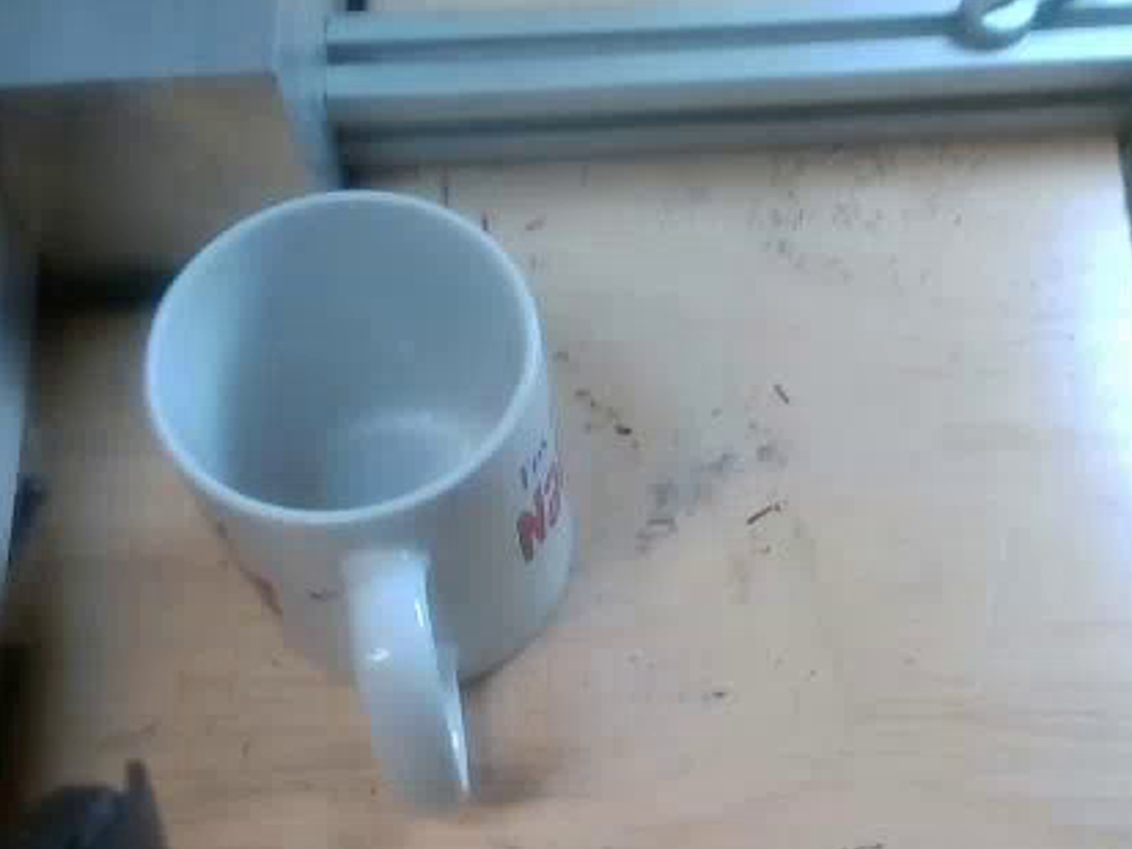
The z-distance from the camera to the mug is 42 centimetres.
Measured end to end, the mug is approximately 12 centimetres.
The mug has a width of 8 centimetres.
